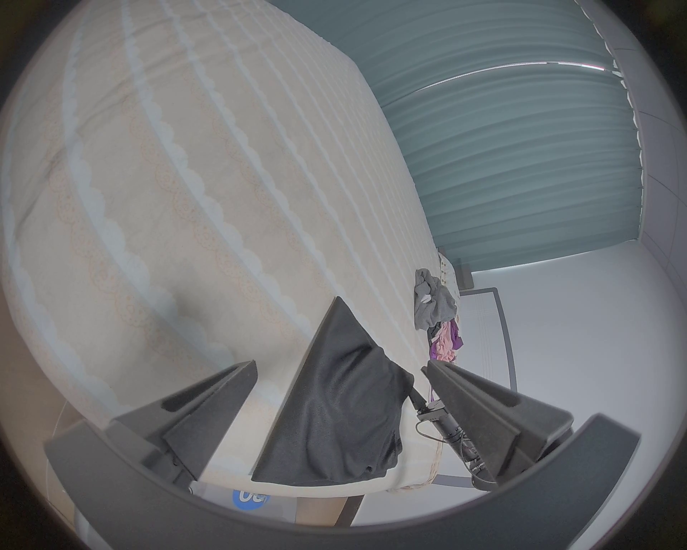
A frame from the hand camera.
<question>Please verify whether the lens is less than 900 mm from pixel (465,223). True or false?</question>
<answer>False</answer>
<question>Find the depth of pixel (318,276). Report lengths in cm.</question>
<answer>22.8 cm</answer>
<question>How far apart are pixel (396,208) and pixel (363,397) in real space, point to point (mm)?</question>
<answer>553 mm</answer>
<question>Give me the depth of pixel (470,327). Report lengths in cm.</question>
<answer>122.2 cm</answer>
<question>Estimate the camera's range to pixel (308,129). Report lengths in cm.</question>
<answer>25.6 cm</answer>
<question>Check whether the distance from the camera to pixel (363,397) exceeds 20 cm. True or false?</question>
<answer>True</answer>
